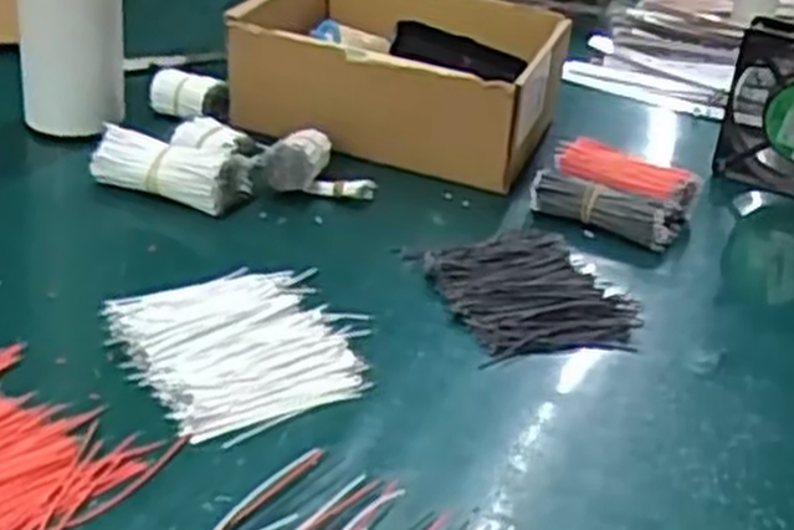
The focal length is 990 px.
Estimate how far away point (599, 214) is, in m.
0.64
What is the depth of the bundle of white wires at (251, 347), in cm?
49.7
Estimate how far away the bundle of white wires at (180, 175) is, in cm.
61.9
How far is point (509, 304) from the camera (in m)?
0.56
